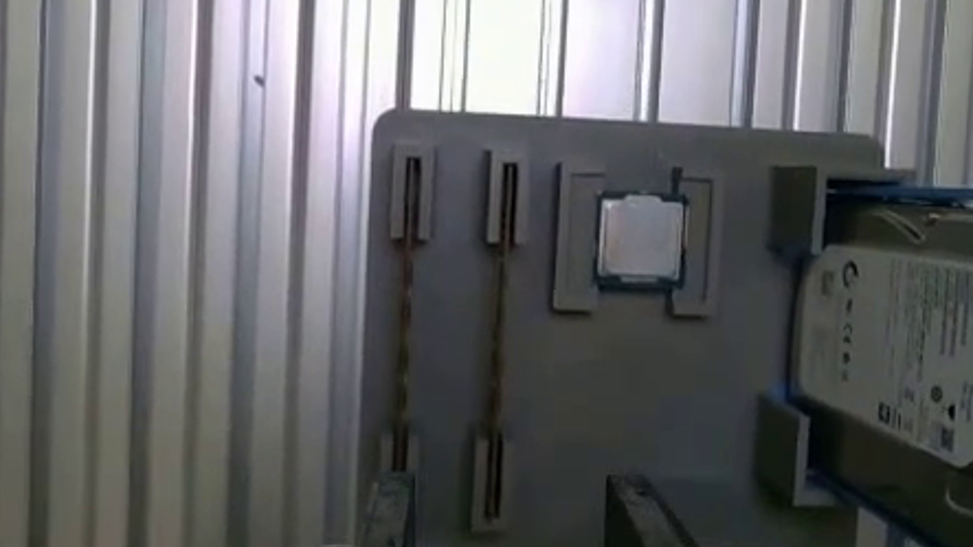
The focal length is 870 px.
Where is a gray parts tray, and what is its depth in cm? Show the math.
Pixel: (627, 378)
Edge pixels: (365, 356), (782, 375)
Apparent size = √((782 - 365)² + (375 - 356)²) = 417 px
True size ≈ 16.8 cm
Depth = focal length × true size / apparent size = 870 × 16.8 / 417 = 35.1 cm
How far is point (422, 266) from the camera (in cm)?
34.0
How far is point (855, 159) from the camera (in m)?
0.348
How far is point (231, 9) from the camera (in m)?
0.340
